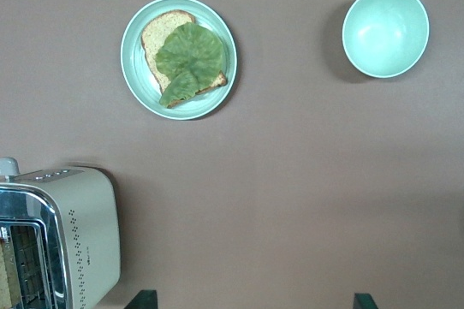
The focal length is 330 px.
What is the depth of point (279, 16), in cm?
56.2
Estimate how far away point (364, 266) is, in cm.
65.8
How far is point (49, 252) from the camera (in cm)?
47.4
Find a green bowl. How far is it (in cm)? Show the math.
Location: (385, 27)
Opposite edges: (342, 32), (428, 32)
Size in pixels = 428 − 342 = 86 px
Physical size ≈ 13.4 cm
Depth = focal length × physical size ÷ size in pixels = 330 × 13.4 ÷ 86 = 51.4 cm
